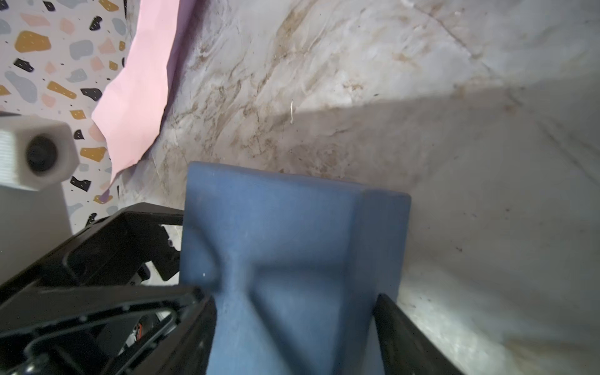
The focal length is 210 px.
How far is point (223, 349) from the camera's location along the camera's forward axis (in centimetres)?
11.4

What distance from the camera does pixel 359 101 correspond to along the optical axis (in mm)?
146

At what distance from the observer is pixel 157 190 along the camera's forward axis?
1.291 feet

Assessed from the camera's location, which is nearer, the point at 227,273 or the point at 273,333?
the point at 273,333

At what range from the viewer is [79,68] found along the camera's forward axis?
1.812 ft

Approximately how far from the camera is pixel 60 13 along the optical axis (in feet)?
1.70

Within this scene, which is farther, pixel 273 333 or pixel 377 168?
pixel 377 168

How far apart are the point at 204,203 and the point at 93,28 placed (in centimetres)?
76.5

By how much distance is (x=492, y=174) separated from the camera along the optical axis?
4.05 inches

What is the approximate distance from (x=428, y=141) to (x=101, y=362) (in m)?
0.21

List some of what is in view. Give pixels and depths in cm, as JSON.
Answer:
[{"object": "box", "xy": [276, 220], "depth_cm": 9.4}, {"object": "pink paper", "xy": [143, 81], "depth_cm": 45.8}]

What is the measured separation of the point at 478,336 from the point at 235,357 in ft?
0.40

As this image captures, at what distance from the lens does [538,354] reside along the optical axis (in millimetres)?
92

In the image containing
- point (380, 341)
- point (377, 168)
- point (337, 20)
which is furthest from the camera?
point (337, 20)

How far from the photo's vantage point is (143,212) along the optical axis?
6.70 inches

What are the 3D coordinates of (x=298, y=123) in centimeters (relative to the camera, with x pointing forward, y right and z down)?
(18.0, 0.3, -5.0)

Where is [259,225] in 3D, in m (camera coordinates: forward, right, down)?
(0.100, -0.017, 0.018)

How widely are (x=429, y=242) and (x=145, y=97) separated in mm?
549
